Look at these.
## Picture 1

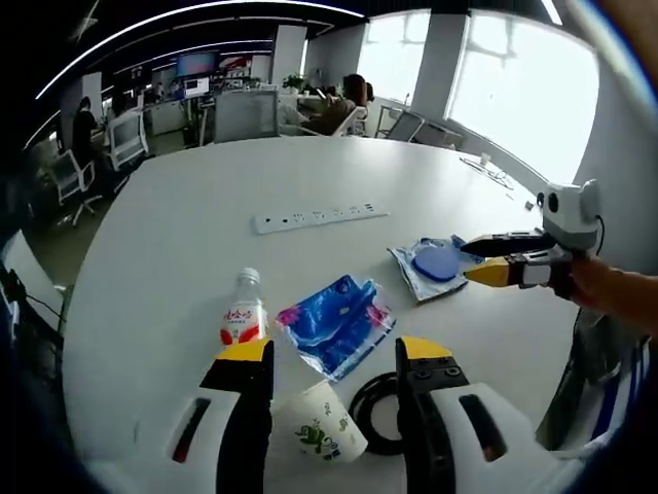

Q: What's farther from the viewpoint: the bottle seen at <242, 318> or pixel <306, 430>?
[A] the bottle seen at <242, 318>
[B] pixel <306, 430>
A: A
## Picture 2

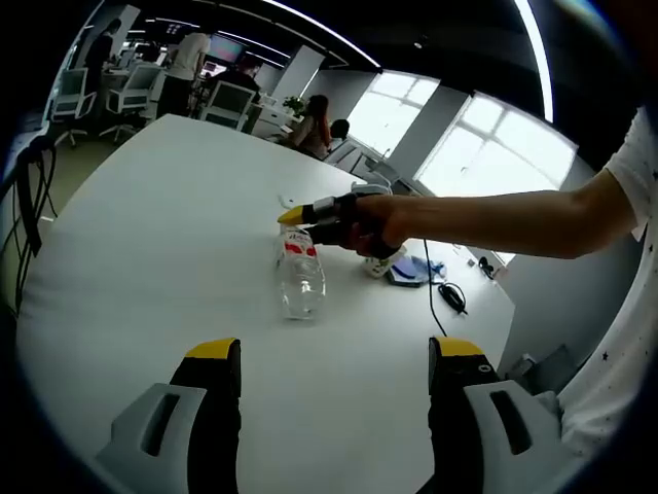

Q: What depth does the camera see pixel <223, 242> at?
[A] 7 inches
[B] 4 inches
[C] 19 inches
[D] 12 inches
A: D
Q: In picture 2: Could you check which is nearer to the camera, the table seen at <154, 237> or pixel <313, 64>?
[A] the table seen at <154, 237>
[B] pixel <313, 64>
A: A
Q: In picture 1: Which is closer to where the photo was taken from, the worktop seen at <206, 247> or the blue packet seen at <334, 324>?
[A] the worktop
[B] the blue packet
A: B
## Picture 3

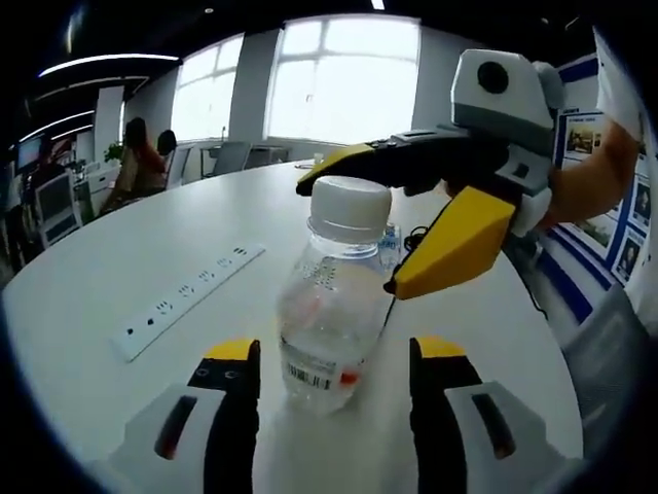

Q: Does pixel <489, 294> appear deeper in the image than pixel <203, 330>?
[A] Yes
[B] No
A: A
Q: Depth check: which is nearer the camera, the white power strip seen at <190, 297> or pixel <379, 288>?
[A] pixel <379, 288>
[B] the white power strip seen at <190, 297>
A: A
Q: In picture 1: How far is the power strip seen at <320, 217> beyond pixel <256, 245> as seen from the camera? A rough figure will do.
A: 3 inches
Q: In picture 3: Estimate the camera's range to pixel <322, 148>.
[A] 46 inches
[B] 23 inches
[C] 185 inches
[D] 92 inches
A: D
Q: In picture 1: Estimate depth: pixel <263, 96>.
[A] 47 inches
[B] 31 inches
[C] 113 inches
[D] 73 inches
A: A
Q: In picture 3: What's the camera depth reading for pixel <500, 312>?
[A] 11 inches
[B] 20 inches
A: A
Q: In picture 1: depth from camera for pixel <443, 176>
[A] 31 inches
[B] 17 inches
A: A
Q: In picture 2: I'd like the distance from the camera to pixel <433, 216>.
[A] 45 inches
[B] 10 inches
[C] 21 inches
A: B
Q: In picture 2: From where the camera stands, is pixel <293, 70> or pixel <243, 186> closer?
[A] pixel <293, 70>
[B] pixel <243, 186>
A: B
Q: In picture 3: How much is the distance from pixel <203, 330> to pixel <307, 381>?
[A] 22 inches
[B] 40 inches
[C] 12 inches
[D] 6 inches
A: D
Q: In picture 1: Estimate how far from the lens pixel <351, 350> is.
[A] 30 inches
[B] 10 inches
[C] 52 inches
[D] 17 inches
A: B
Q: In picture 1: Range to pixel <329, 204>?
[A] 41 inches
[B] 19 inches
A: B
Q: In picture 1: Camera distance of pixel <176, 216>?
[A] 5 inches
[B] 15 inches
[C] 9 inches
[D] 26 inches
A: B
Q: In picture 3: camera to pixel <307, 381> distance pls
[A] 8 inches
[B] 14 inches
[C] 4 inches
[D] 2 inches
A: C
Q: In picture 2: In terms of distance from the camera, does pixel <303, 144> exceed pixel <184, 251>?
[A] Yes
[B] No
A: A
